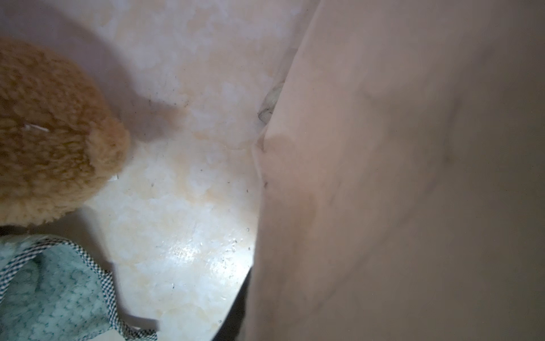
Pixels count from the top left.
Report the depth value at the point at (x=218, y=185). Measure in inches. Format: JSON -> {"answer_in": 7.7}
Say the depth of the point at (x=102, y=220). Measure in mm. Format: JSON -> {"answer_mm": 178}
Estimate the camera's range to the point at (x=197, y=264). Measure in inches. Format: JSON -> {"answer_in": 7.6}
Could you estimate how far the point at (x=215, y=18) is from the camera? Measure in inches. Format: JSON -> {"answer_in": 7.6}
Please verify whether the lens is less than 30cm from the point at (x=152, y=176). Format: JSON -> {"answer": true}
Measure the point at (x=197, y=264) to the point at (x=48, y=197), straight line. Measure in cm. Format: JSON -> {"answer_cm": 12.2}
